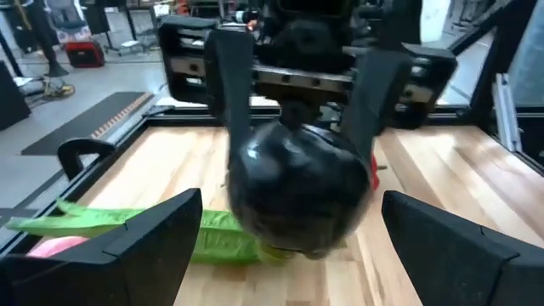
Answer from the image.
Measured from the fingertips, the fruit located at x=297, y=191 is 0.01 meters away.
